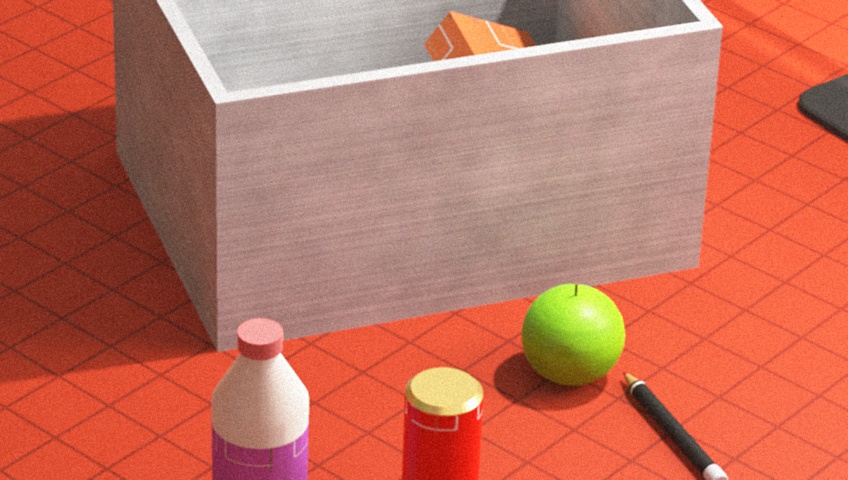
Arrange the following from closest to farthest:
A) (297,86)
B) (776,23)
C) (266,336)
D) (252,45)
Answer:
(266,336) < (297,86) < (252,45) < (776,23)

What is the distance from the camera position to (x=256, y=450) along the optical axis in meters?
2.013

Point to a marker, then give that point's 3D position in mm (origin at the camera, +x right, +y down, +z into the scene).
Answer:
(674, 429), at (184, 139, 2205)

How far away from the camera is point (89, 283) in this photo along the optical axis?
2.360 metres

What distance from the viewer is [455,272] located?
7.630 feet

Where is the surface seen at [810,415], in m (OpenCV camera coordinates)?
(0.288, 0.131, 2.245)

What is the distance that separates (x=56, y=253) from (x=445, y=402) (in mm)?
494

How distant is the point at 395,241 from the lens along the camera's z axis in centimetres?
229.0

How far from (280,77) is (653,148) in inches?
14.28

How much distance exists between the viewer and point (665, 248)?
2385mm

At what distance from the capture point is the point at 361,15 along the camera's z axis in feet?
8.260

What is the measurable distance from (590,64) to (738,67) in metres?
0.442

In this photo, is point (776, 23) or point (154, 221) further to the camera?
point (776, 23)

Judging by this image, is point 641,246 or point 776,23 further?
point 776,23

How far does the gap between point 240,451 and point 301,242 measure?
0.283 metres

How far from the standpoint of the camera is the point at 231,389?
2008mm

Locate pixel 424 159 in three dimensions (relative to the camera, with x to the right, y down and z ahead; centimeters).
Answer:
(0.0, -6.0, 225.8)

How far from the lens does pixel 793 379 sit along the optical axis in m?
2.283
